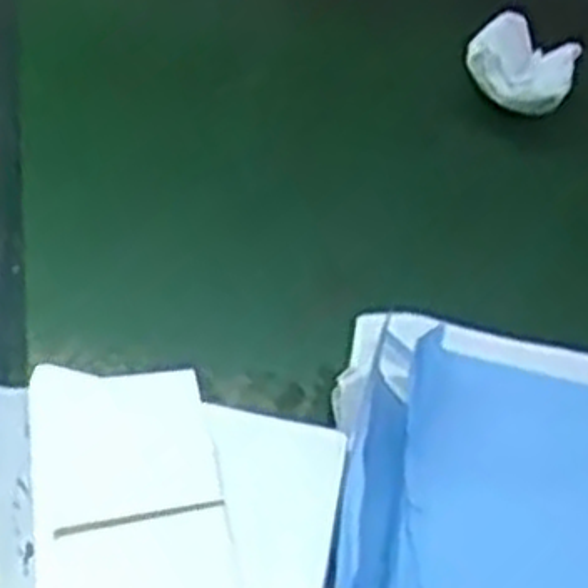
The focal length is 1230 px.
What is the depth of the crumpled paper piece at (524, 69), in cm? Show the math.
Endpoints: (470, 39), (571, 90)
Physical span ≈ 11.1 cm
Span in the image = √((571 − 470)² + (90 − 39)²) = 113 px
Distance = focal length × physical span / span in the image = 1230 × 11.1 / 113 = 120.8 cm
